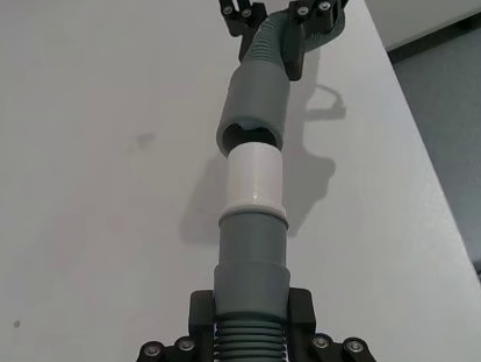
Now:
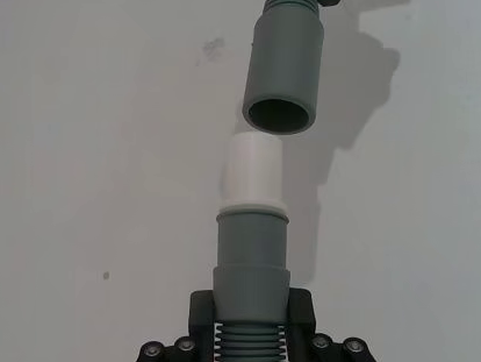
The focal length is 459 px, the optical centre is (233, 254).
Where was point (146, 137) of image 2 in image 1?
[76, 205]
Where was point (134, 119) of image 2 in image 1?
[67, 188]
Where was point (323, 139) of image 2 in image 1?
hidden
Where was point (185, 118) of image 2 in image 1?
[113, 193]
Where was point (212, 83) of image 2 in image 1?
[140, 168]
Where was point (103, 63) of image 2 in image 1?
[47, 139]
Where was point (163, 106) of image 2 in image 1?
[95, 181]
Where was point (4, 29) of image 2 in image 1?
out of view
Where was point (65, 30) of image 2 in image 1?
[16, 107]
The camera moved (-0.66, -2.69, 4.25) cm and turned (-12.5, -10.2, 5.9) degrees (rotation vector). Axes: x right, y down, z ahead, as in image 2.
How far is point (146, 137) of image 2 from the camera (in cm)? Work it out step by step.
In image 1: (76, 205)
Lens distortion: small
With the camera's turn undone = (76, 205) rotated by (12.5, 10.2, -5.9) degrees = (149, 117)
Parallax in y = 117 - 137 = -20 px
Pixels from centre = 117 - 254 = -137 px
Depth = (focal length * move down - pixels from centre * move ahead) / parallax = (459 * (-2.69) - (-137) * 4.25) / (-20) = (-1234.71 - (-582.25)) / (-20) = -652.46 / (-20) = 32.6 cm
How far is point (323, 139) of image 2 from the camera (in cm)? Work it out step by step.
In image 1: hidden, so can't triangulate
Depth by eye ~ 25.6 cm
